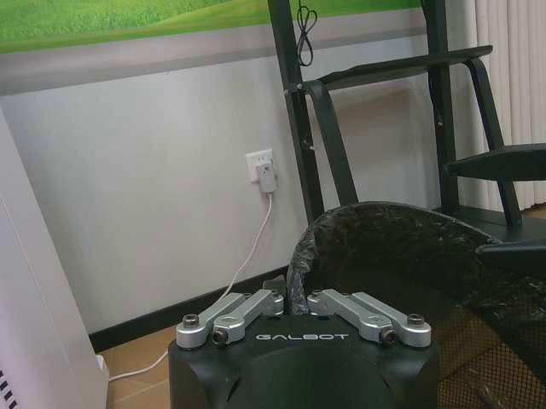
Which is at a greater distance from the camera, point [322, 263] or point [367, 129]?
A) point [367, 129] B) point [322, 263]
-> A
Compute the norm of the vector from point [97, 88] to point [322, 263].
A) 0.81 meters B) 0.52 meters
-> A
Would point [180, 83] be farther from the viewpoint than point [18, 383]?
A) Yes B) No
-> A
Point [256, 89] further away than point [97, 88]?
A) Yes B) No
-> A
How far back from the lens is point [153, 168]?
A) 0.90 meters B) 0.51 meters
-> A
What is the Euclidean distance between point [18, 383] and point [256, 89]?
A) 0.48 meters B) 0.83 meters
-> B
